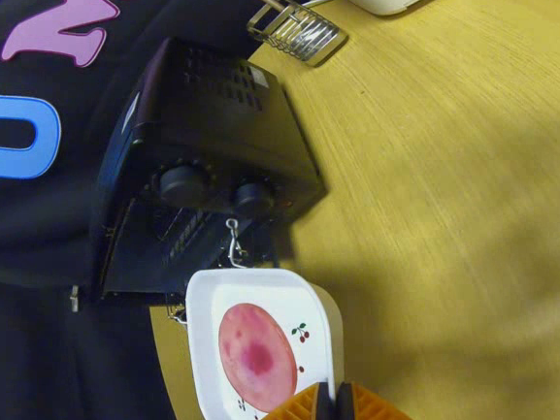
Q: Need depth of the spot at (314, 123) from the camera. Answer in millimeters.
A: 373 mm
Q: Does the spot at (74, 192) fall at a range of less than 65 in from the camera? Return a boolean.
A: True
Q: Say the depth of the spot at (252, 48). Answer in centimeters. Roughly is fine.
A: 68 cm
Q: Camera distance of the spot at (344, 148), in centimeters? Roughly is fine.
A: 33 cm
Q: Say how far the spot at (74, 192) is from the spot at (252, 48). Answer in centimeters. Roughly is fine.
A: 72 cm
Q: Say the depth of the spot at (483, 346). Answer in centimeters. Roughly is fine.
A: 18 cm
